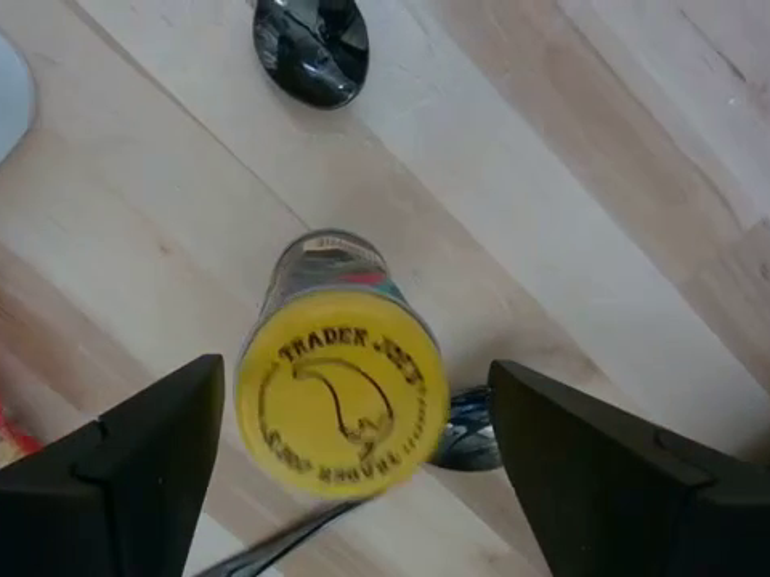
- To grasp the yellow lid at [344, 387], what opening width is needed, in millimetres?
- ~47 millimetres
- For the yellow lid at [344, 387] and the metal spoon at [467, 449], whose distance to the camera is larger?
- the metal spoon
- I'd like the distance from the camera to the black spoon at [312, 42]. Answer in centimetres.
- ~17.5 centimetres
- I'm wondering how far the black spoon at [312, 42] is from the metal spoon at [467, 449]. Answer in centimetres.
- ~17.3 centimetres
